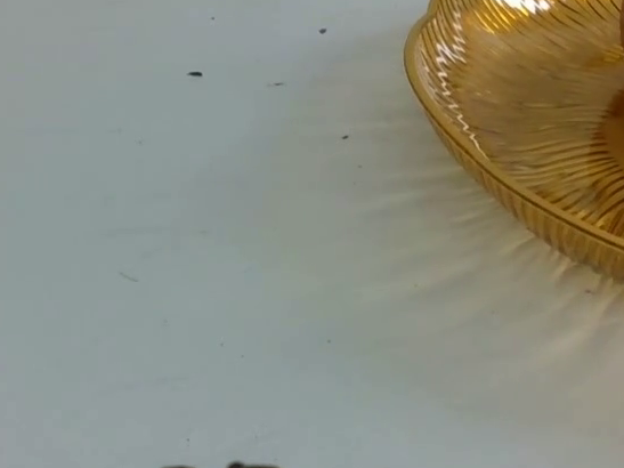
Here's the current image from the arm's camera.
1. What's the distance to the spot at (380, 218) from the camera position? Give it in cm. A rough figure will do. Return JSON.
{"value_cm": 35}
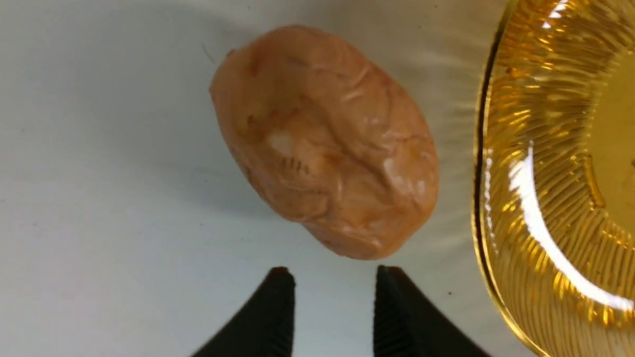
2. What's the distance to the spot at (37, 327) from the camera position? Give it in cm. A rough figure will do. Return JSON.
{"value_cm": 21}
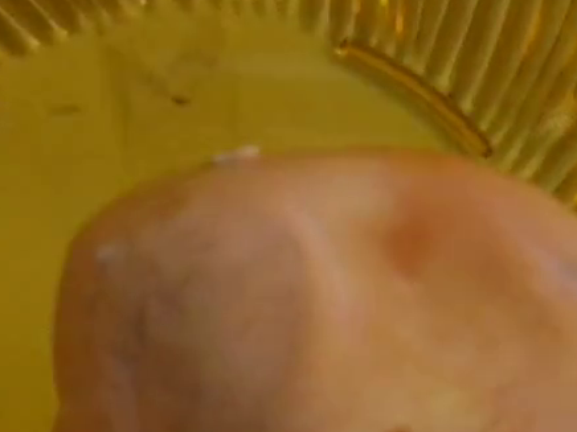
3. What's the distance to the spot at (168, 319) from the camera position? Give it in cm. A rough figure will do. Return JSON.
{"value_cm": 9}
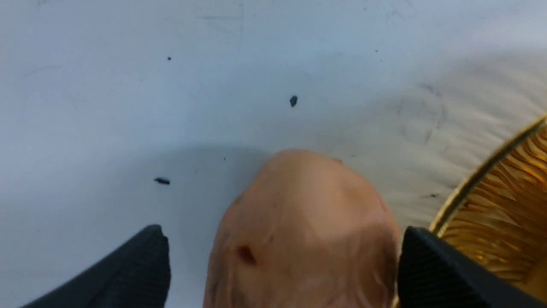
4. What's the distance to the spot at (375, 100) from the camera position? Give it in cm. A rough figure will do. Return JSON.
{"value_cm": 16}
